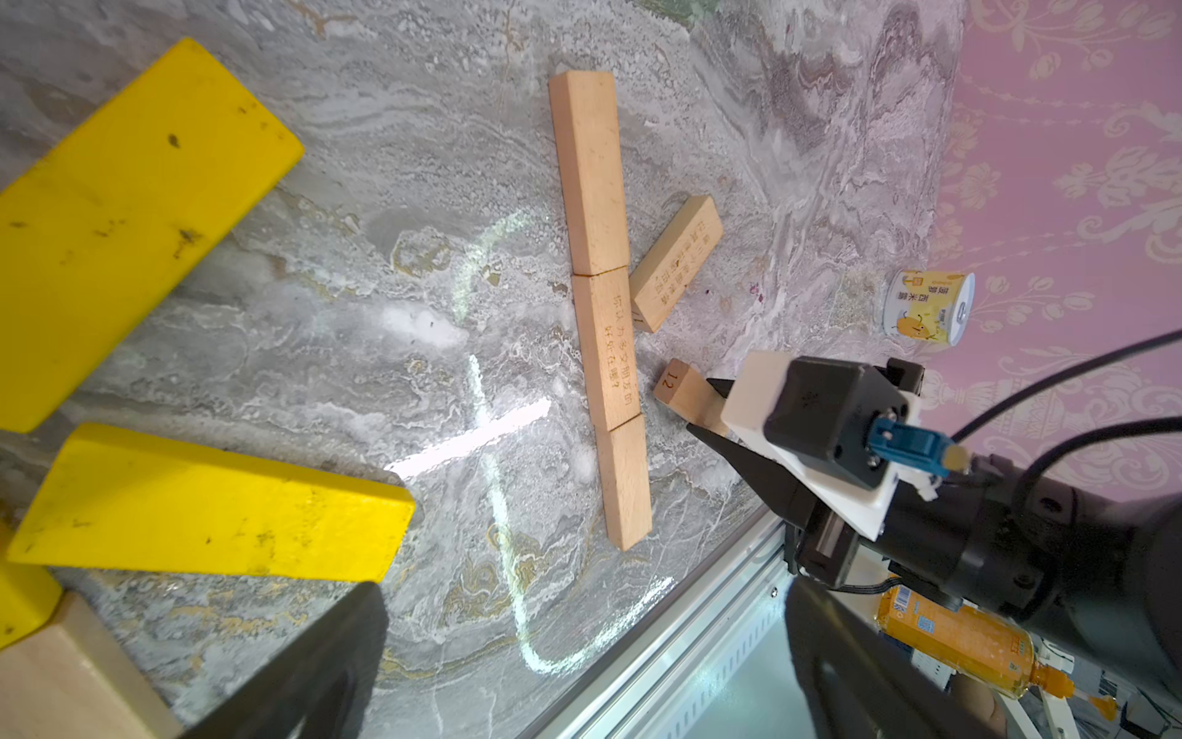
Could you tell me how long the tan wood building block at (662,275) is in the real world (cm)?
approximately 7.8 cm
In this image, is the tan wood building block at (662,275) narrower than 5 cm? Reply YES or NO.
YES
